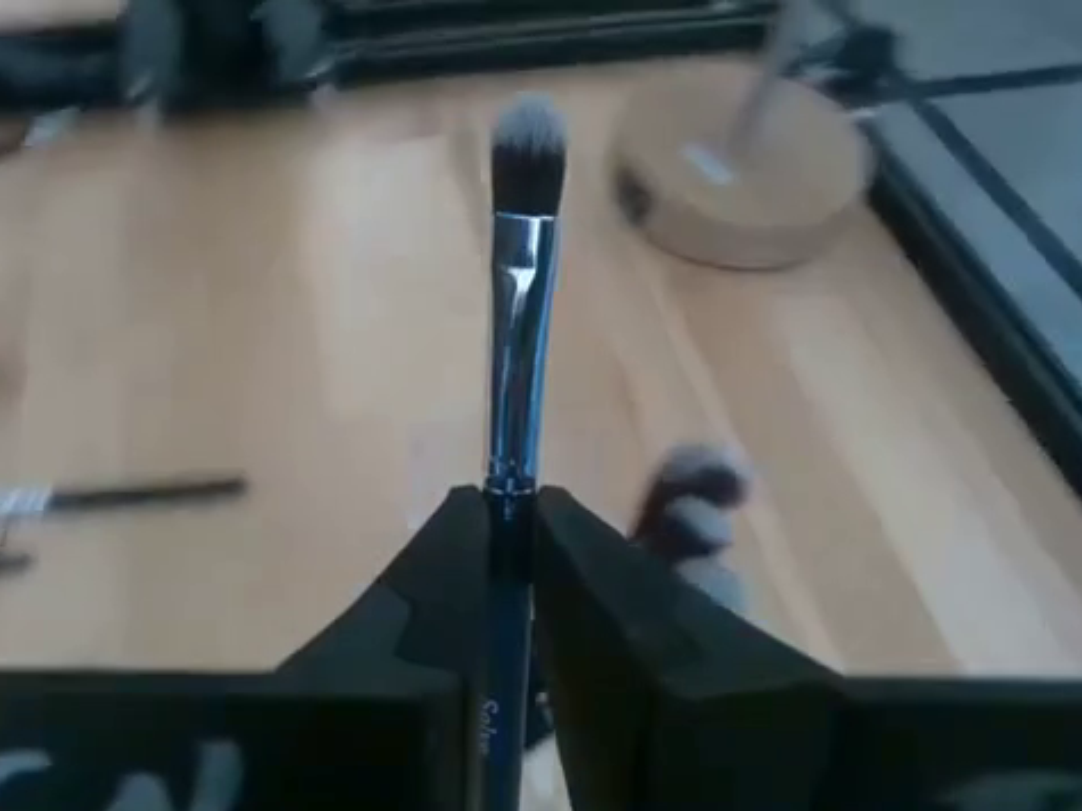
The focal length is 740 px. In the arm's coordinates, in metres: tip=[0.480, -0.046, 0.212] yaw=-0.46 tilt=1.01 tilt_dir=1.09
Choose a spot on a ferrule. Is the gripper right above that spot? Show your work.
Ferrule: at (504, 484)
Where the gripper would land: (453, 802)
Gap right in the picture ≈ -0.002 m
Gap up in the picture ≈ 0.004 m
Picture right, in the arm's axes = (cos(yaw), sin(yaw)) = (cos(-0.46), sin(-0.46)) = (0.896, -0.444)
Picture up, in the arm's axes = (-sin(yaw), cos(yaw)) = (0.444, 0.896)
Move = gap right * picture right + gap up * picture up = -0.002 * (0.896, -0.444) + 0.004 * (0.444, 0.896) = (0.000, 0.004) m
Target = tip + move = (0.480, -0.046) + (0.000, 0.004) = (0.480, -0.042) m
Length of the move = sqrt(0.000^2 + 0.004^2) = 0.004 m
Lined up (within 0.02 m)? 0.004 < 0.02, so yes
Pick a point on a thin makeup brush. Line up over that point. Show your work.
Thin makeup brush: at (518, 297)
Where the gripper would land: (453, 802)
Gap right in the picture ≈ -0.001 m
Gap up in the picture ≈ 0.025 m
Picture right, in the arm's axes = (cos(yaw), sin(yaw)) = (cos(-0.46), sin(-0.46)) = (0.896, -0.444)
Picture up, in the arm's axes = (-sin(yaw), cos(yaw)) = (0.444, 0.896)
Move = gap right * picture right + gap up * picture up = -0.001 * (0.896, -0.444) + 0.025 * (0.444, 0.896) = (0.010, 0.023) m
Target = tip + move = (0.480, -0.046) + (0.010, 0.023) = (0.490, -0.023) m
Length of the move = sqrt(0.010^2 + 0.023^2) = 0.025 m
Lined up before the move (within 0.02 m)? 0.025 >= 0.02, so no
